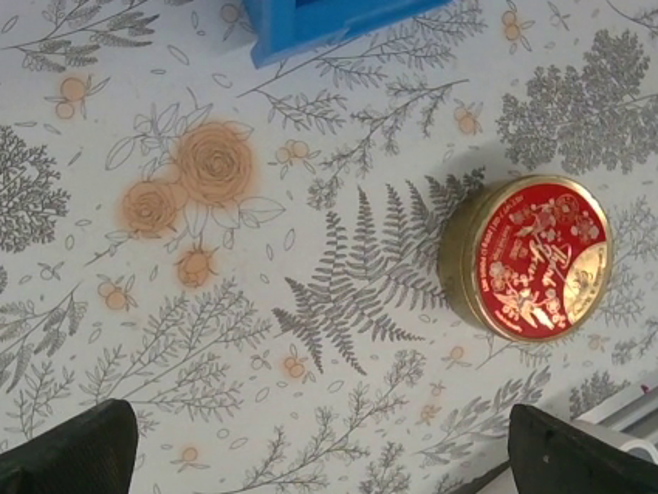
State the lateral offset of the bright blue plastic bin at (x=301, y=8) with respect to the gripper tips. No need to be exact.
10mm left
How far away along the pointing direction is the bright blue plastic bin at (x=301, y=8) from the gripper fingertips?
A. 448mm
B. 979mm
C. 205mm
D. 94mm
C
